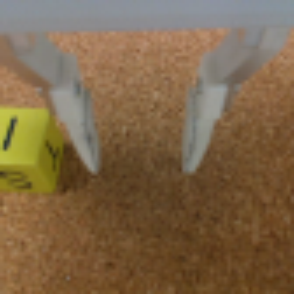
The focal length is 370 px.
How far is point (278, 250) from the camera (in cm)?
19.2
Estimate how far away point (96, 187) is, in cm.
21.1
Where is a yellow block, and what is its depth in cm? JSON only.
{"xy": [29, 141], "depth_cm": 18.5}
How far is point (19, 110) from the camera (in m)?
0.195
